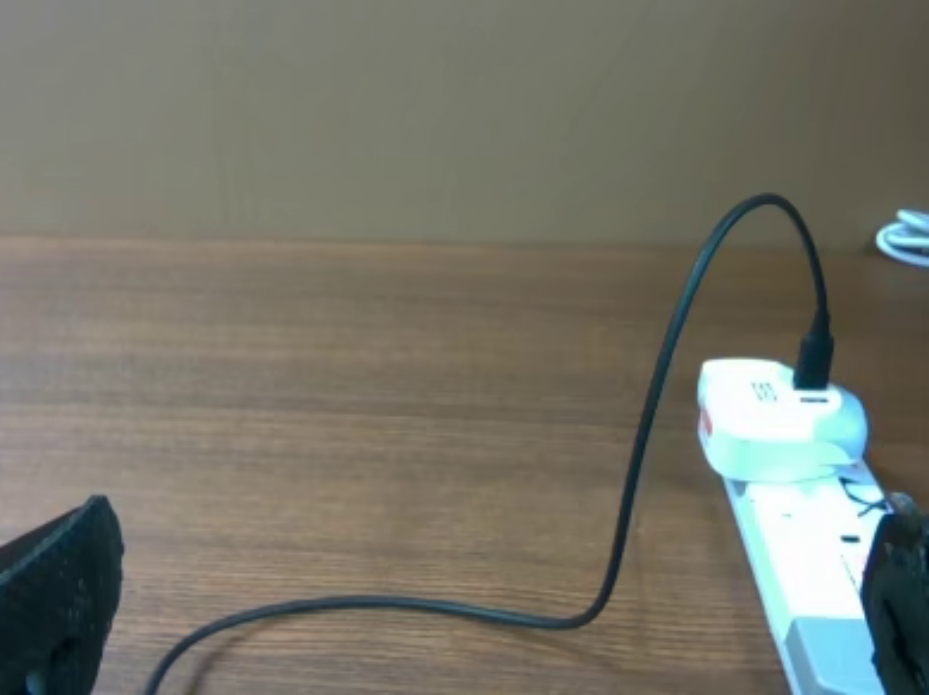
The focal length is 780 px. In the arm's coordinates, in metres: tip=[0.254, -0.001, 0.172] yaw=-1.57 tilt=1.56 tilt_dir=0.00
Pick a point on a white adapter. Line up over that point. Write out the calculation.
White adapter: at (777, 422)
Going straight down, the gripper lands: below the image
Gap right in the image: about 0.124 m
Gap up in the image: about 0.207 m
Image right, in the arm's axes = (cos(yaw), sin(yaw)) = (cos(-1.57), sin(-1.57)) = (0.001, -1.000)
Image up, in the arm's axes = (-sin(yaw), cos(yaw)) = (1.000, 0.001)
Move = gap right * image right + gap up * image up = 0.124 * (0.001, -1.000) + 0.207 * (1.000, 0.001) = (0.207, -0.124) m
Goal = tip + move = (0.254, -0.001) + (0.207, -0.124) = (0.461, -0.125) m
Distance to move = sqrt(0.207^2 + (-0.124)^2) = 0.241 m
Lined up before the move (within 0.02 m)? 0.241 >= 0.02, so no
